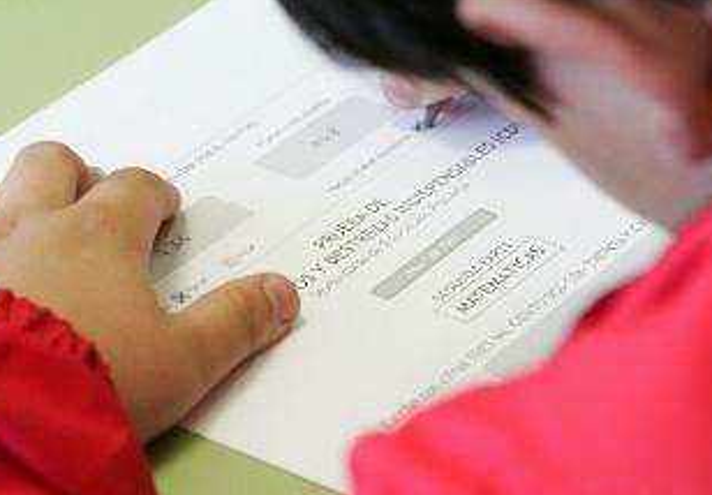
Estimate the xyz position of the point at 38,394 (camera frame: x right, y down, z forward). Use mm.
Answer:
(-111, 52, 637)

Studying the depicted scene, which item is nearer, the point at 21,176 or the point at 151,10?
the point at 21,176

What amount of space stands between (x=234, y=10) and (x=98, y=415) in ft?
1.13

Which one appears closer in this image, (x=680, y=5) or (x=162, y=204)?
(x=680, y=5)

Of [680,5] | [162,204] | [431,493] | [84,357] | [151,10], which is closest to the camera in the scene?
[431,493]

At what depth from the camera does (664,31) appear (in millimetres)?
513

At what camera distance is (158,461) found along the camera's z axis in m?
0.67

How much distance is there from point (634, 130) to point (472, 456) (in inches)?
6.2

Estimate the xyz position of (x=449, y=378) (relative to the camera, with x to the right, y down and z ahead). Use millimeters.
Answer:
(34, 48, 681)

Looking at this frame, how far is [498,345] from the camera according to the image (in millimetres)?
696

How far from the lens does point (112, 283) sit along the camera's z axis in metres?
0.73

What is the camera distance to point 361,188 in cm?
80

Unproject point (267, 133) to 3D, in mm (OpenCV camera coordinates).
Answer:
(-41, -53, 842)

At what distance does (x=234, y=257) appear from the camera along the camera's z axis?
2.52 ft

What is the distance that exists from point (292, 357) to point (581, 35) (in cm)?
24

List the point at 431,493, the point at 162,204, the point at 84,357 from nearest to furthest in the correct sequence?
the point at 431,493 < the point at 84,357 < the point at 162,204

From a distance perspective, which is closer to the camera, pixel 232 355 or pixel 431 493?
pixel 431 493

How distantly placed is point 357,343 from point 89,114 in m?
0.23

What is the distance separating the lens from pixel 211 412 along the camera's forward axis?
69 centimetres

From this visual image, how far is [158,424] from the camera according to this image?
0.68 metres

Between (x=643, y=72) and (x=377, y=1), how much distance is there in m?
0.09

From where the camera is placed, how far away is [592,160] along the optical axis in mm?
596

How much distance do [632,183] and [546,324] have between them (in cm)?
12
